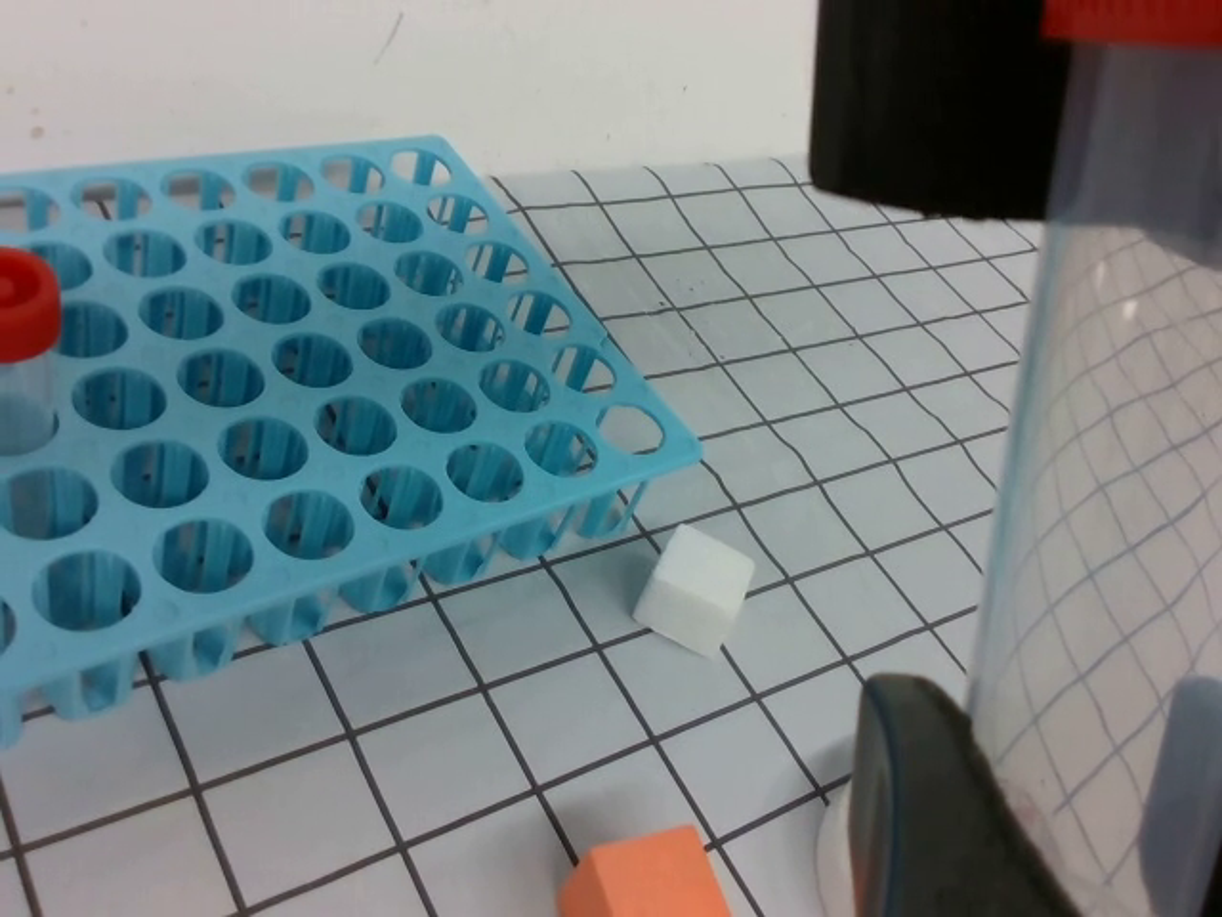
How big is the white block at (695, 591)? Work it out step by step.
True span ≈ 4.1 cm
Opposite edges: (673, 638), (720, 543)
Span in pixels = √((720 - 673)² + (638 - 543)²) = 106 px
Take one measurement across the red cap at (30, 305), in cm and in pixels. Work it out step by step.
True span ≈ 2.9 cm
Opposite edges: (30, 255), (30, 358)
Span in pixels = 358 - 255 = 103 px
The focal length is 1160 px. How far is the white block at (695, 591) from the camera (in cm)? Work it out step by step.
Depth = focal length · true span / span in pixels = 1160 · 4.1 / 106 = 44.9 cm
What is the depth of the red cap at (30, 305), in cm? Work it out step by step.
Depth = focal length · true span / span in pixels = 1160 · 2.9 / 103 = 32.7 cm
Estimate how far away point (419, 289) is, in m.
0.48
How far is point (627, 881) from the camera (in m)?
0.33
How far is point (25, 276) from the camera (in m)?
0.32
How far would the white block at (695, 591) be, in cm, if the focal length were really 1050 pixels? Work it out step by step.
Depth = focal length · true span / span in pixels = 1050 · 4.1 / 106 = 40.6 cm
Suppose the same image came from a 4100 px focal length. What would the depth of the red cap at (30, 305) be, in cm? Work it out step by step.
Depth = focal length · true span / span in pixels = 4100 · 2.9 / 103 = 115.4 cm
